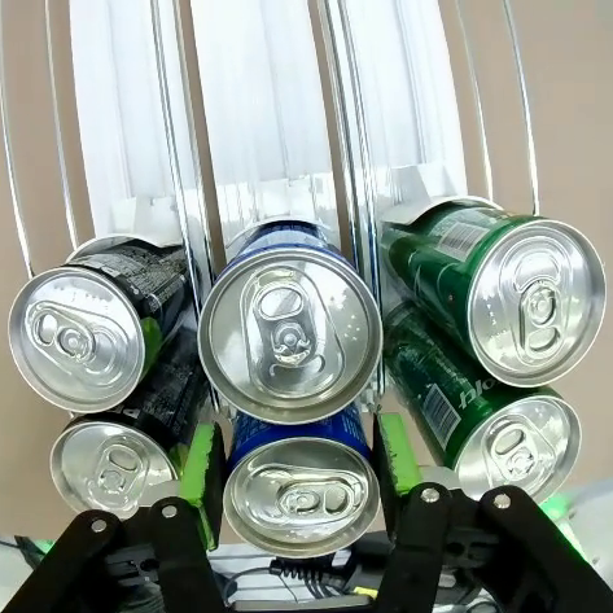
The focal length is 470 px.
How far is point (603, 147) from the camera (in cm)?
23.5
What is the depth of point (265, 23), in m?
0.22
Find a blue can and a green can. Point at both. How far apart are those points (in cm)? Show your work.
Blue can: at (253, 433), depth ≈ 14.4 cm
Green can: at (500, 434), depth ≈ 13.3 cm
Offset across the image ≈ 7.9 cm
Depth offset = 14.4 − 13.3 = 1.1 cm
Straight-line distance = √(offset across the image² + depth offset²) = √(7.9² + 1.1²) = 8.0 cm
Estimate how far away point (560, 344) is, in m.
0.12
